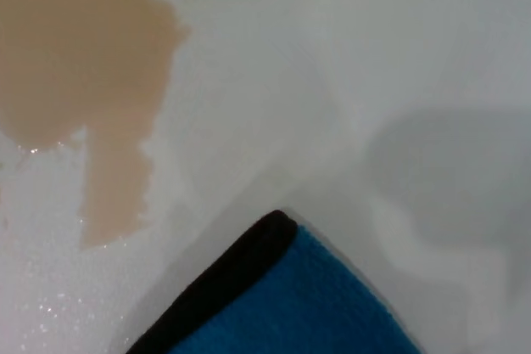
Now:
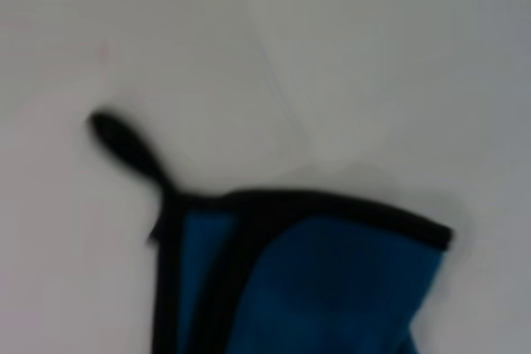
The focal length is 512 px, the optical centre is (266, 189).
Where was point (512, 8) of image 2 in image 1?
out of view
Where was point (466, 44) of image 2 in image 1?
out of view
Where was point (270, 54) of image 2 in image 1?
out of view
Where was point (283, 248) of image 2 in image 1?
out of view
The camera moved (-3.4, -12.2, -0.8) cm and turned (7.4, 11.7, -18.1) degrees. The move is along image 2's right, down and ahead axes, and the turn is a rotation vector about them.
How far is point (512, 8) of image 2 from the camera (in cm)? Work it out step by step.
Match in image 1: out of view, so can't triangulate
Depth by eye ~ 24.3 cm
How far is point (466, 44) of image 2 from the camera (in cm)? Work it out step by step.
Match in image 1: out of view, so can't triangulate
Depth by eye ~ 23.8 cm
